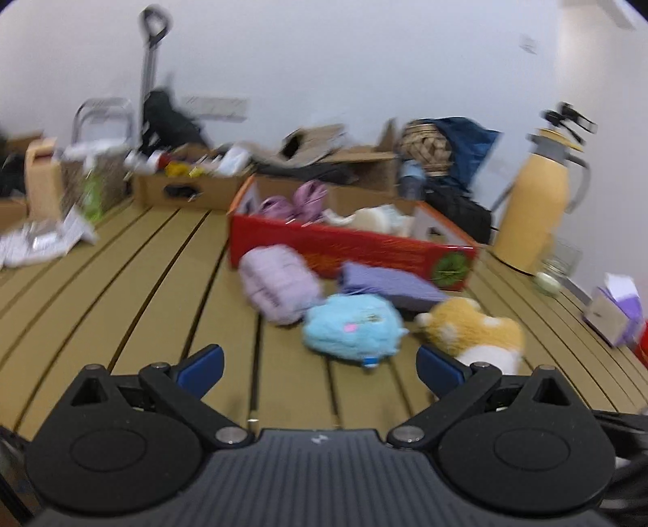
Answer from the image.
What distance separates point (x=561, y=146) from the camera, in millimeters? 425 mm from the camera.
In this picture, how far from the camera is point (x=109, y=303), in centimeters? Point (x=109, y=303) sits about 24.6 cm away.
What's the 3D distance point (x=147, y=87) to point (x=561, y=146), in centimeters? Looks like 106.5 cm.
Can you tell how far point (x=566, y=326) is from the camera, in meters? Maybe 0.358 m.
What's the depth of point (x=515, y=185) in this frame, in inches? 20.3 in.
